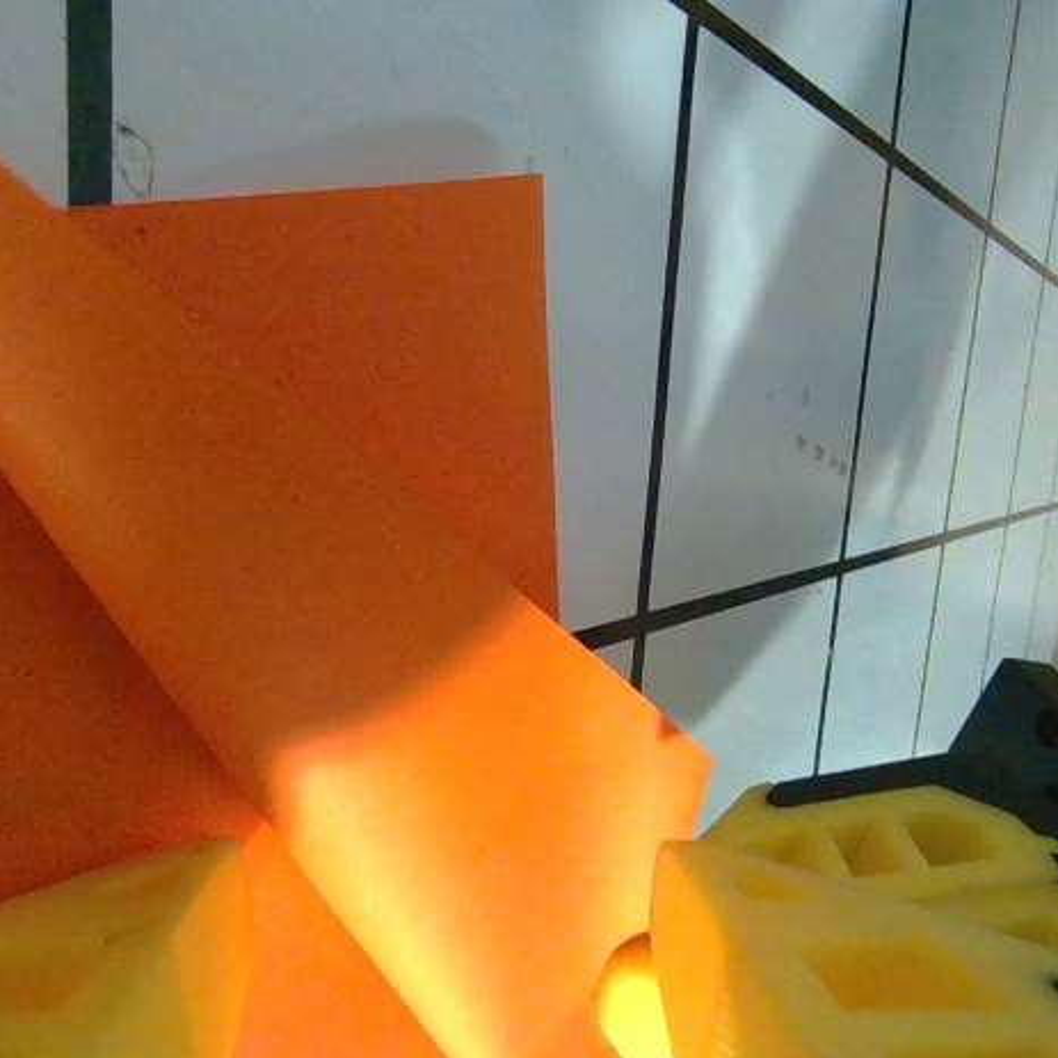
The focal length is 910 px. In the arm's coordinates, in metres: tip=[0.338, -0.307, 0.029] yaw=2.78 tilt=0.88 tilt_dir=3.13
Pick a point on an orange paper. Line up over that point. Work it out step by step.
Orange paper: pixel (236, 565)
Going straight down, the gripper lands at: (387, 855)
Offset right in the image ≈ -0.016 m
Offset up in the image ≈ 0.034 m
Image right, in the arm's axes = (cos(yaw), sin(yaw)) = (cos(2.78), sin(2.78)) = (-0.935, 0.354)
Image up, in the arm's axes = (-sin(yaw), cos(yaw)) = (-0.354, -0.935)
Move = offset right * image right + offset up * image up = -0.016 * (-0.935, 0.354) + 0.034 * (-0.354, -0.935) = (0.003, -0.037) m
New position = tip + move = (0.338, -0.307) + (0.003, -0.037) = (0.341, -0.344) m
Distance to move = sqrt(0.003^2 + (-0.037)^2) = 0.037 m
Lined up before moving (within 0.02 m)? 0.037 >= 0.02, so no
